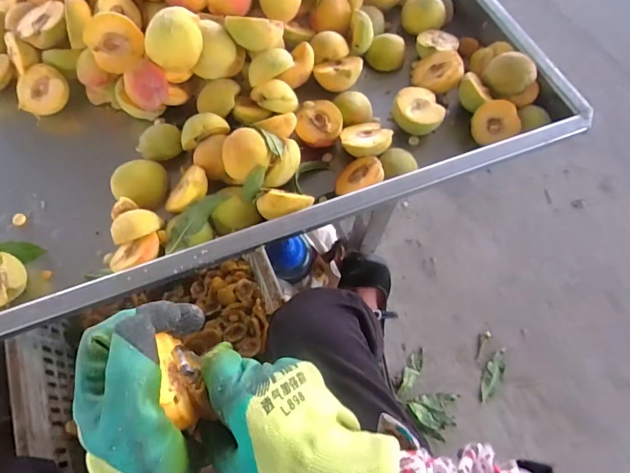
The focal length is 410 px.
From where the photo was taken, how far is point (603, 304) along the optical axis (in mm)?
932

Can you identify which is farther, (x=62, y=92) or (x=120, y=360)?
(x=62, y=92)

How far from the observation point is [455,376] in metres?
0.828

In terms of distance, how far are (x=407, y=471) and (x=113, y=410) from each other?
6.73 inches

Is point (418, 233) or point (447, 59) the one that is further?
point (418, 233)

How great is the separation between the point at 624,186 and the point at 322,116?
0.971 m

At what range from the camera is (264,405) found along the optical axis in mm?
247

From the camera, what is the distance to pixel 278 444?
24.1cm

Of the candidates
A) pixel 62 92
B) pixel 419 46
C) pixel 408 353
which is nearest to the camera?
pixel 62 92

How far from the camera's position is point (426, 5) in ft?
1.959

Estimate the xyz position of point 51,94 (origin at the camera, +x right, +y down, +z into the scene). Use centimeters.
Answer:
(-34.5, -18.6, 51.8)

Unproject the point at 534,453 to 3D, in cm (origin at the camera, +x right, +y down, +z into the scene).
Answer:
(39.6, 39.2, 78.0)

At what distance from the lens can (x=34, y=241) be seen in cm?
45.8

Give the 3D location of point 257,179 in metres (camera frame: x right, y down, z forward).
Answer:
(-0.065, -0.063, 0.455)

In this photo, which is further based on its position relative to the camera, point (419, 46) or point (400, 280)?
point (400, 280)

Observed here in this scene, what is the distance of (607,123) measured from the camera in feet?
3.571

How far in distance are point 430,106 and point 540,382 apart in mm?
629

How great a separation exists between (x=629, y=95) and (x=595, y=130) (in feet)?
0.342

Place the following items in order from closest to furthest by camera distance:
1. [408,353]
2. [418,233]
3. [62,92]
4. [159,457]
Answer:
[159,457]
[62,92]
[408,353]
[418,233]

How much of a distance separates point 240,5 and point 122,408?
0.510 m

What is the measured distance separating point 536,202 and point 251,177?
0.818 meters

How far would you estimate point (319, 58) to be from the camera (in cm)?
56.1

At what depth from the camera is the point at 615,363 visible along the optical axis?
0.879 metres
